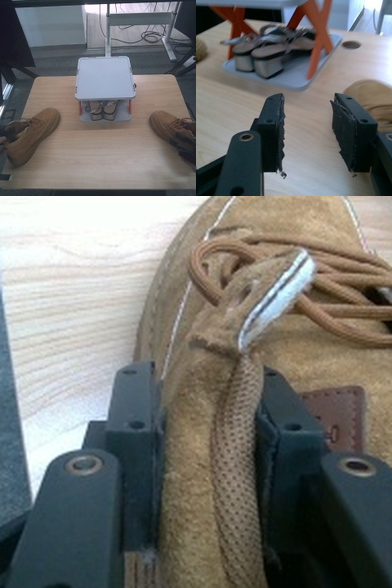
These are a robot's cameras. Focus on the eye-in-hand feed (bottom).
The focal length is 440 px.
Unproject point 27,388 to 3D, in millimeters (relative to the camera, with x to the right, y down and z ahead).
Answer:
(-83, -1, 214)

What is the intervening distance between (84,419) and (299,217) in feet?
0.45

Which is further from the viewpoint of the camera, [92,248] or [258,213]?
[92,248]

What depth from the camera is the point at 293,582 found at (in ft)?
0.27

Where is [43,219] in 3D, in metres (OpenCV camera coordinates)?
(-0.090, -0.101, 0.257)

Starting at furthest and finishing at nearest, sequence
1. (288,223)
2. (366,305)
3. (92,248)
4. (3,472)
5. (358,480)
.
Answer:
1. (3,472)
2. (92,248)
3. (288,223)
4. (366,305)
5. (358,480)

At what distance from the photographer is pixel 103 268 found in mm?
253

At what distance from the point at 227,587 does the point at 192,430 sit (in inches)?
1.19

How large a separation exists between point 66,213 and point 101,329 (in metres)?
0.08

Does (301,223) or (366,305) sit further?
(301,223)

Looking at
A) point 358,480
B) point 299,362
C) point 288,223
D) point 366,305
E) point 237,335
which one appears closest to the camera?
point 358,480

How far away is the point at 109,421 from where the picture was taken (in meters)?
0.09

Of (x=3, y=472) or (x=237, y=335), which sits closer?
(x=237, y=335)

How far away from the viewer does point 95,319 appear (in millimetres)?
238

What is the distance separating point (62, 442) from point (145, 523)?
13.3 centimetres

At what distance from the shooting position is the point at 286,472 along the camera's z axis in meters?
0.08

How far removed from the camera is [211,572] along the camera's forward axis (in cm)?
7.6

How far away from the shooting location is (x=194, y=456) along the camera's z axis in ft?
0.28

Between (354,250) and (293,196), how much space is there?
0.04 meters

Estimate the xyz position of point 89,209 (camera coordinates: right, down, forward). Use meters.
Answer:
(-0.065, -0.111, 0.268)

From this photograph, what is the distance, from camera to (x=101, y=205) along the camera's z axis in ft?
0.89

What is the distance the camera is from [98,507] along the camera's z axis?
65 mm
